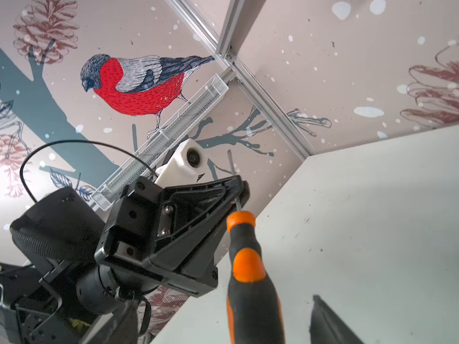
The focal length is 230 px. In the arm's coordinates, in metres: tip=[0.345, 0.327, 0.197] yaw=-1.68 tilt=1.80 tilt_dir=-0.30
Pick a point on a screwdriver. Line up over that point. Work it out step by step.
Screwdriver: pixel (256, 326)
Where the gripper would land: (236, 326)
Gap right in the picture ≈ 0.008 m
Gap up in the picture ≈ -0.002 m
Picture right, in the arm's axes = (cos(yaw), sin(yaw)) = (cos(-1.68), sin(-1.68)) = (-0.109, -0.994)
Picture up, in the arm's axes = (-sin(yaw), cos(yaw)) = (0.994, -0.109)
Move = gap right × picture right + gap up × picture up = 0.008 × (-0.109, -0.994) + (-0.002) × (0.994, -0.109) = (-0.003, -0.008) m
Target = tip + move = (0.345, 0.327) + (-0.003, -0.008) = (0.342, 0.319) m
Length of the move = √((-0.003)² + (-0.008)²) = 0.009 m
Lined up already (within 0.02 m)? 0.009 < 0.02, so yes
